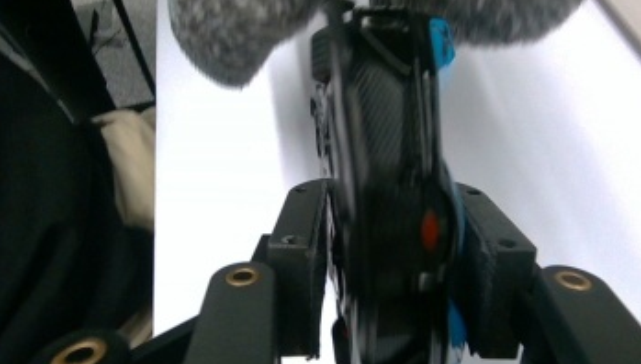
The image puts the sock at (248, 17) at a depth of 10.0 cm.
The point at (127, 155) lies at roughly 34.9 cm from the camera.
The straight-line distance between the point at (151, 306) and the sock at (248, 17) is 26.5 cm.
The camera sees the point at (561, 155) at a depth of 20.1 cm.
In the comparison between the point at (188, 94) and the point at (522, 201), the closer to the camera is the point at (522, 201).
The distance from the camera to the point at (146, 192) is 33.8 cm.
